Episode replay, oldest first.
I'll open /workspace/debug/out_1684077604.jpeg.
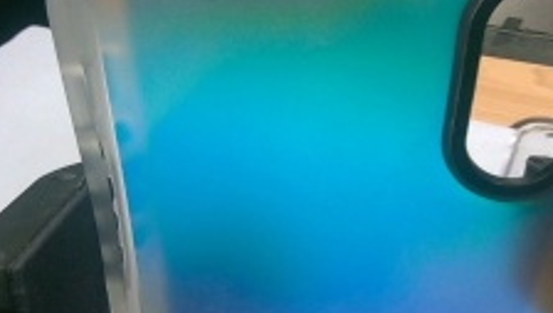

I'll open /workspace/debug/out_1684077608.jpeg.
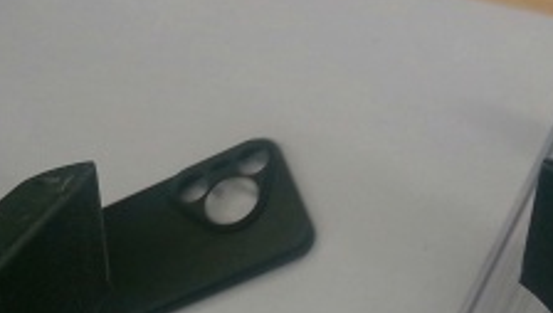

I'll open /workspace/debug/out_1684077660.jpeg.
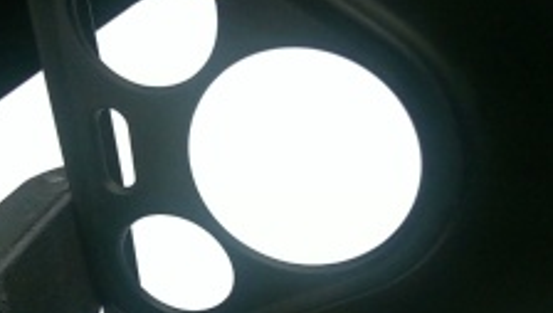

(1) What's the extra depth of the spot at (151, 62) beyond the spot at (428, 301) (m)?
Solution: around 0.44 meters
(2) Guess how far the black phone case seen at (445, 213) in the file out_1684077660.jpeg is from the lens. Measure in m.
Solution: around 0.07 meters
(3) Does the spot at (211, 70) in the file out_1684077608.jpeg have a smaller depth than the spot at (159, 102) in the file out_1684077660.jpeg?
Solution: no
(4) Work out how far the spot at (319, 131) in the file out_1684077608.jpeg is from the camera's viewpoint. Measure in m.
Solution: around 0.31 meters
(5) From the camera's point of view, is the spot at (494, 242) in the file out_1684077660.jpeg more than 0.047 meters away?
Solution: yes
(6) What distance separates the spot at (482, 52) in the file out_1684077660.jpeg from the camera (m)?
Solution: around 0.06 meters
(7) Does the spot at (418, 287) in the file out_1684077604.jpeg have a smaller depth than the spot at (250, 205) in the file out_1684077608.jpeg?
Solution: yes
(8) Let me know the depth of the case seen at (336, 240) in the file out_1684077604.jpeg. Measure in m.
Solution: around 0.08 meters
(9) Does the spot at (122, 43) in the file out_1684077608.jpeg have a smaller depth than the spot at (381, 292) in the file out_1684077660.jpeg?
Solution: no
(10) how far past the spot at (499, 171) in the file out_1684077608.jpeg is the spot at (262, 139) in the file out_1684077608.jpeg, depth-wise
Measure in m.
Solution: around 0.04 meters
